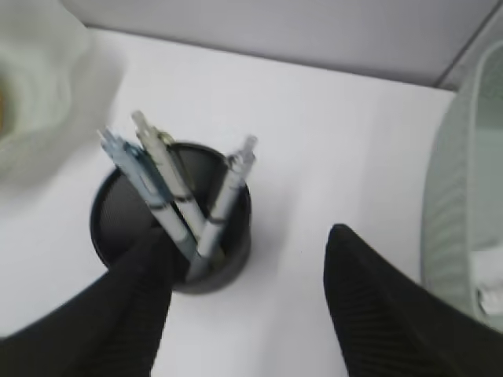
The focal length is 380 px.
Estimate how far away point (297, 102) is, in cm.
32.4
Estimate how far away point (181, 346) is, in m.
0.260
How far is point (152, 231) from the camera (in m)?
0.113
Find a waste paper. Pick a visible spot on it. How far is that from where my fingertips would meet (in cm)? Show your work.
Where the fingertips would meet: at (249, 254), depth ≈ 12.1 cm
Waste paper: at (492, 296), depth ≈ 26.9 cm
Ahead = object depth − fingertip depth = 26.9 − 12.1 = 14.8 cm
Right of the fingertips ≈ 16.6 cm
Down from the fingertips ≈ 6.0 cm
Straight-line distance = √(ahead² + right² + down²) = √(14.8² + 16.6² + 6.0²) = 23.0 cm
